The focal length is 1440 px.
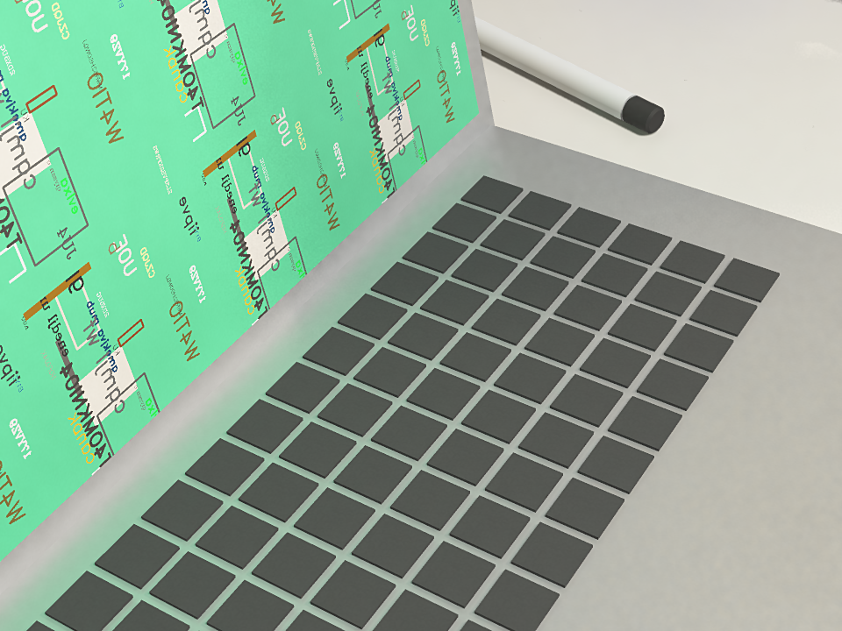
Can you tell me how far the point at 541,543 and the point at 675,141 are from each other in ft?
0.718

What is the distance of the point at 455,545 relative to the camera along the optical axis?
1.269 feet

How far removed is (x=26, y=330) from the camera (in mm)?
370

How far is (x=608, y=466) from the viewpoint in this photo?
40.6 cm

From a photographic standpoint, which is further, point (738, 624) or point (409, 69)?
point (409, 69)

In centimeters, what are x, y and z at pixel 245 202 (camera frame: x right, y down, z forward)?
(-5.3, -3.4, 43.2)

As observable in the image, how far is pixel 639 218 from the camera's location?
495mm

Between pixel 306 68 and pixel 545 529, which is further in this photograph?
pixel 306 68

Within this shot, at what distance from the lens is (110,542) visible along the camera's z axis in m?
0.391

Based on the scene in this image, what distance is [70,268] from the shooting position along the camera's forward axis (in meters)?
0.379

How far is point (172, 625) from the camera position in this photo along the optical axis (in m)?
0.368

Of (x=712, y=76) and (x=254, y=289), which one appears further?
(x=712, y=76)

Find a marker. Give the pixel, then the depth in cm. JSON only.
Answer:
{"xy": [570, 78], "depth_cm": 57.0}

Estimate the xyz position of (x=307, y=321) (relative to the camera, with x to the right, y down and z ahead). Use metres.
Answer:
(-0.036, 0.002, 0.459)

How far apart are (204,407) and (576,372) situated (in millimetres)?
112

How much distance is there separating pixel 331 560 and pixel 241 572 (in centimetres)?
2.4

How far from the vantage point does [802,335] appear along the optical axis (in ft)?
1.465

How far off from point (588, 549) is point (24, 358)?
6.12 inches
